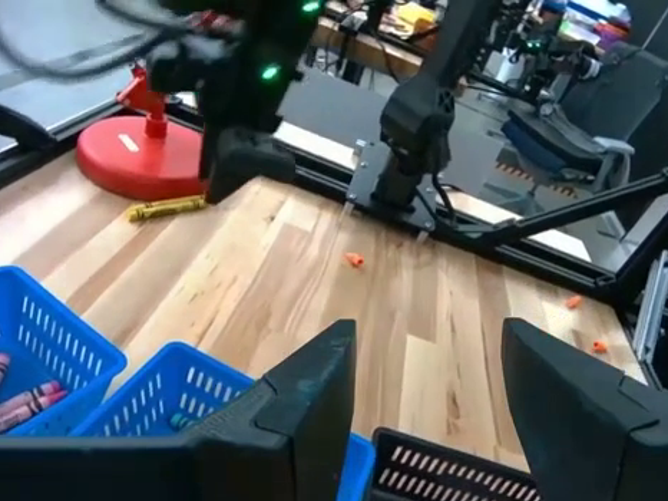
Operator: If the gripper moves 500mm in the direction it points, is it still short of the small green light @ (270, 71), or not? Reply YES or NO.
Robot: NO.
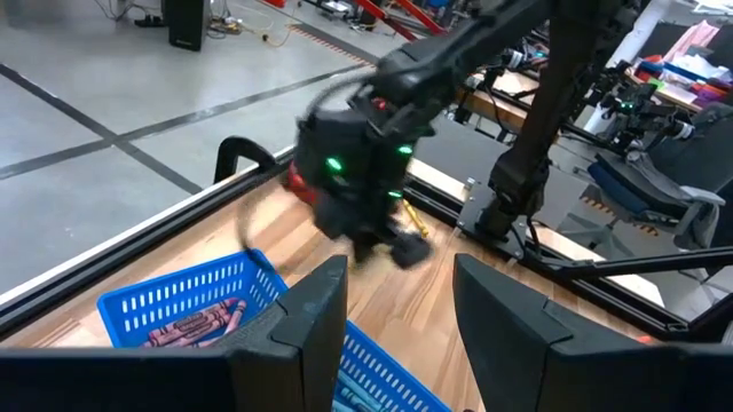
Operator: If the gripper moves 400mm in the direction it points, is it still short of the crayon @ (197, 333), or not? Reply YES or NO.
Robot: NO.
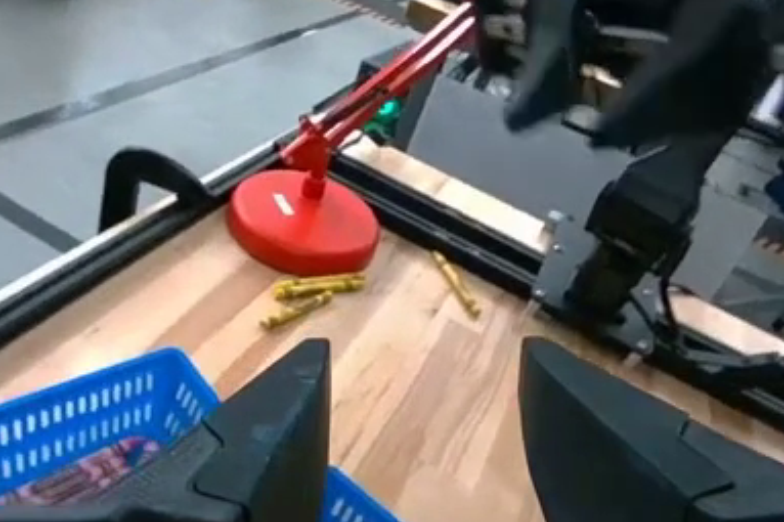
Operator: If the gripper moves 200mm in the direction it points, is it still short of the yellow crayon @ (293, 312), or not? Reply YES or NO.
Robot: YES.
